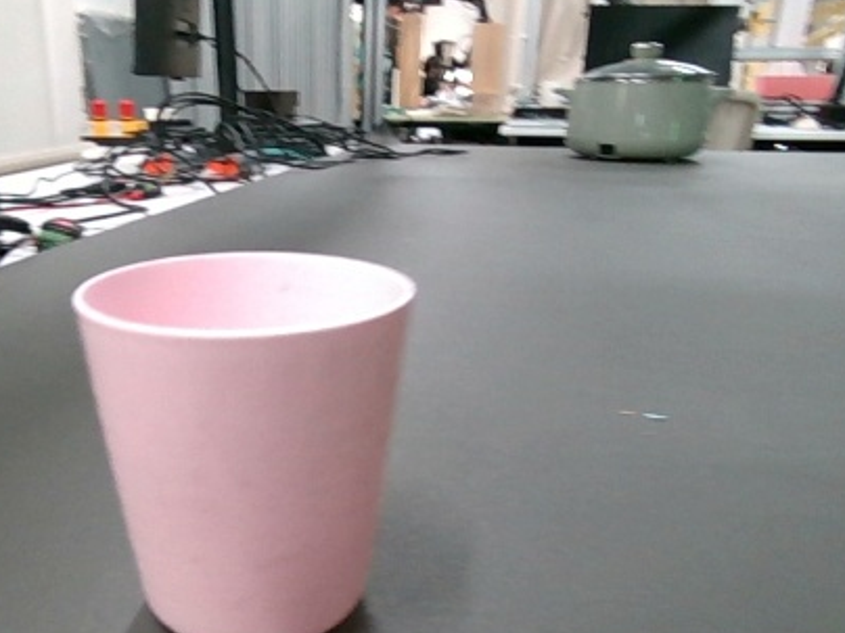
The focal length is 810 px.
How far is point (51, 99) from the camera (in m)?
2.580
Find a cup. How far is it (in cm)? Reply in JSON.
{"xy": [241, 446], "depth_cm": 16.2}
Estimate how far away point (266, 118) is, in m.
1.454
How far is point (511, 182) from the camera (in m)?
1.086
